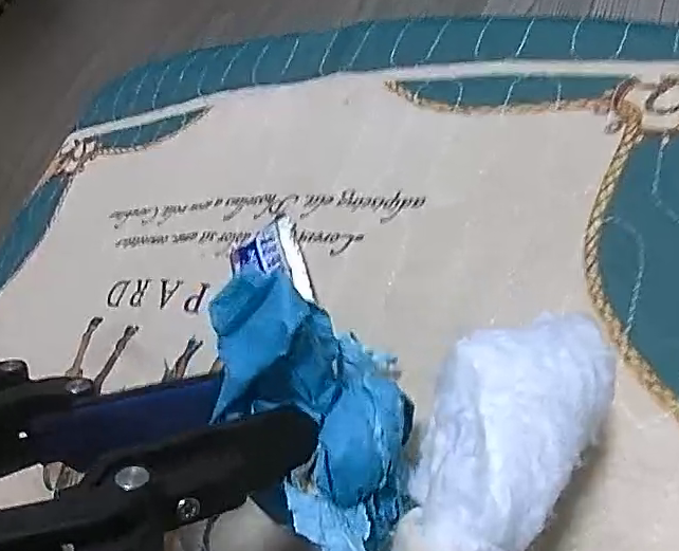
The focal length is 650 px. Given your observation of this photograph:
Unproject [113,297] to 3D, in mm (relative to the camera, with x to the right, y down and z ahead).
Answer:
(-101, 6, 280)

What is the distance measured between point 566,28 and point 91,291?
23.2cm

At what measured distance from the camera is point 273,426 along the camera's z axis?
0.144 metres

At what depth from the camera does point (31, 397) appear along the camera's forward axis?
0.147 metres

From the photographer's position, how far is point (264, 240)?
0.232 meters

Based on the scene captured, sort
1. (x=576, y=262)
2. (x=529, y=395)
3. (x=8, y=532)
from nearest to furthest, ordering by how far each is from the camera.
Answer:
(x=8, y=532) → (x=529, y=395) → (x=576, y=262)

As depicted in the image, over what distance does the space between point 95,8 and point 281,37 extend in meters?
1.359

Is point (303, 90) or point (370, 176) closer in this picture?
point (370, 176)

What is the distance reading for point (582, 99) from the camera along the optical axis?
210 millimetres

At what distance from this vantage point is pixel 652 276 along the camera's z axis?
16.5cm

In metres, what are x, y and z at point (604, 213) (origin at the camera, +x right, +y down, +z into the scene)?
(0.077, -0.021, 0.183)

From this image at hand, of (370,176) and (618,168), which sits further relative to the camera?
(370,176)

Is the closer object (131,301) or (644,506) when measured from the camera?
(644,506)

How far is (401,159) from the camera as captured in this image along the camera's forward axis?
23.5 centimetres

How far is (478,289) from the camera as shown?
0.191m

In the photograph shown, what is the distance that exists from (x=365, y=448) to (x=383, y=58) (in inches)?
7.21

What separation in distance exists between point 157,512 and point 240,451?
2.7 centimetres

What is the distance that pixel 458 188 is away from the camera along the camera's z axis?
8.47 inches

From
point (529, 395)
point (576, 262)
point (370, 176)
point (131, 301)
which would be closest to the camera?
point (529, 395)

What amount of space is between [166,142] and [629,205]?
0.756 feet

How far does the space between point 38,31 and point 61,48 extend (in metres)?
0.380

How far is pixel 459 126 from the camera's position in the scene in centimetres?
23.1

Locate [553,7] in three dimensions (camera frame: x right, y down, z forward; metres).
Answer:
(0.206, -0.295, 0.625)
